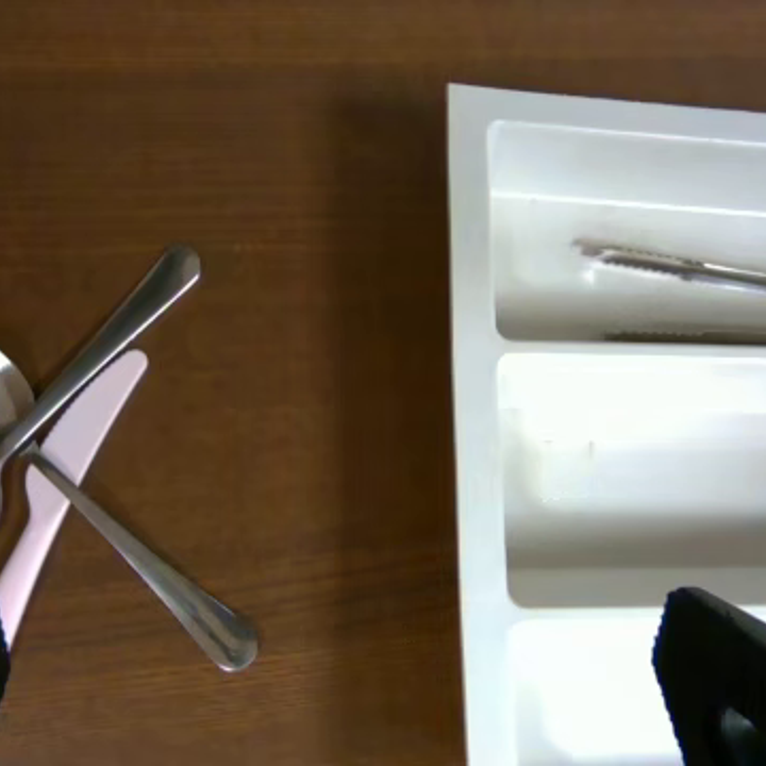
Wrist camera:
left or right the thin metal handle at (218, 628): left
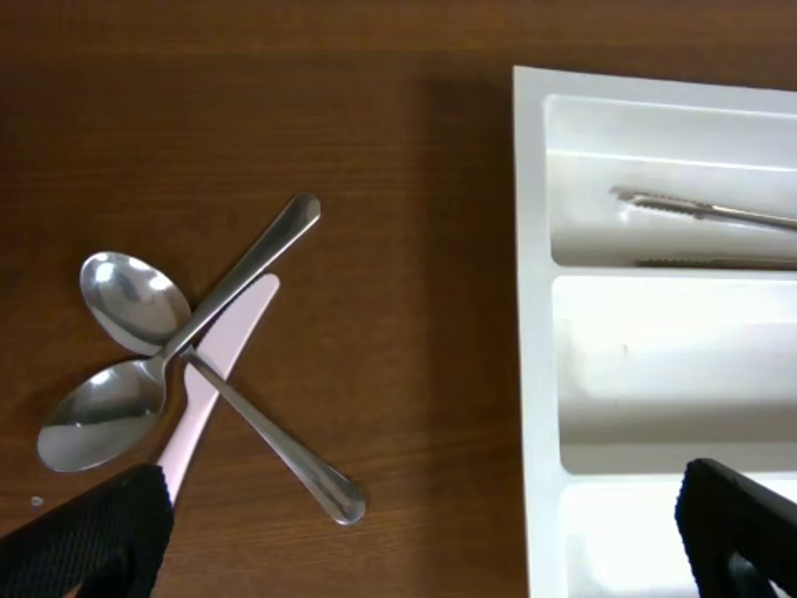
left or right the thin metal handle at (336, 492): left
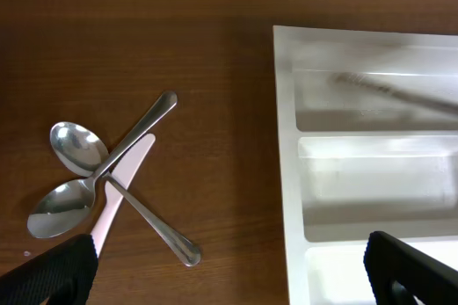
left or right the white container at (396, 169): right
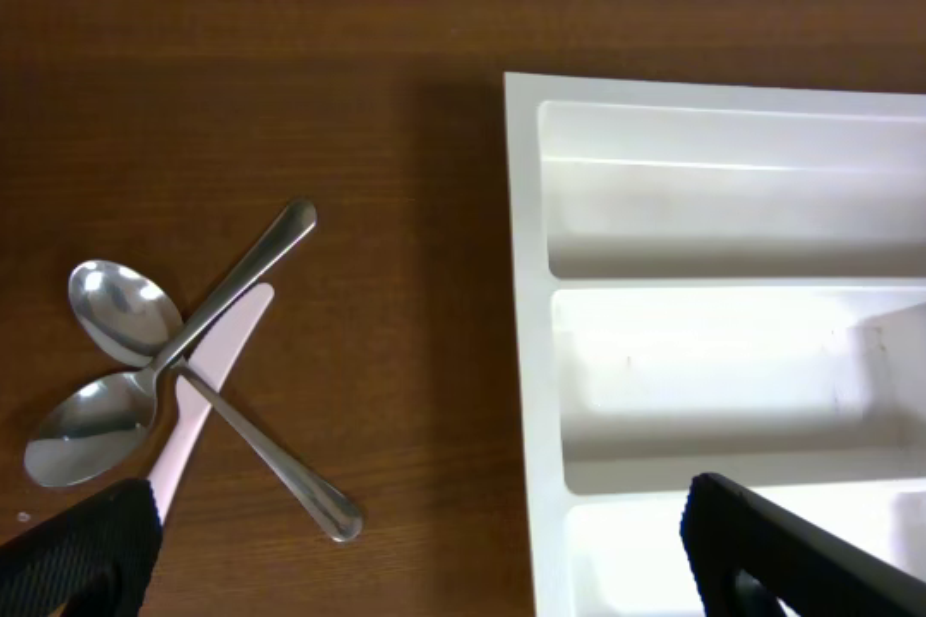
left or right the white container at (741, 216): right
